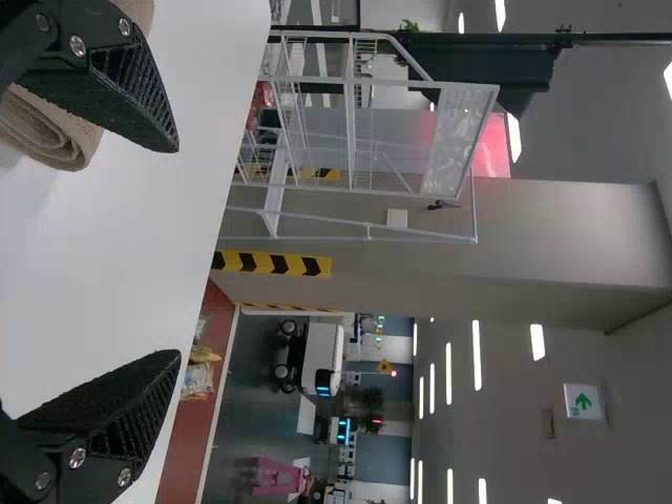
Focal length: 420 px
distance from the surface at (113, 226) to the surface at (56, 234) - 7 cm
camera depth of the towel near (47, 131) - 29 cm
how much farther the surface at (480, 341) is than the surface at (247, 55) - 553 cm
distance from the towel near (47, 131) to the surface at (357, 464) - 1045 cm
